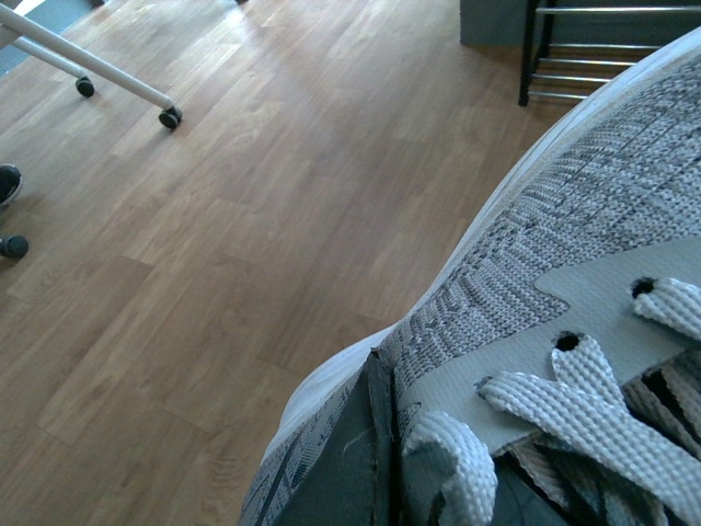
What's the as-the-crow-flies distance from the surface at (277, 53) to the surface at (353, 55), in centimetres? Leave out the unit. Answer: 24
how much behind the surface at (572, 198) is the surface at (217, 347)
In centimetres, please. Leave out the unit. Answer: 62
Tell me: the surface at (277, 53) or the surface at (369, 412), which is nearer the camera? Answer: surface at (369, 412)
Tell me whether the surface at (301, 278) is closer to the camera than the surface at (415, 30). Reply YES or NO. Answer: YES
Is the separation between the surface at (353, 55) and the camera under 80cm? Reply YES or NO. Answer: NO
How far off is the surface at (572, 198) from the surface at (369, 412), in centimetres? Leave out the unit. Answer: 6
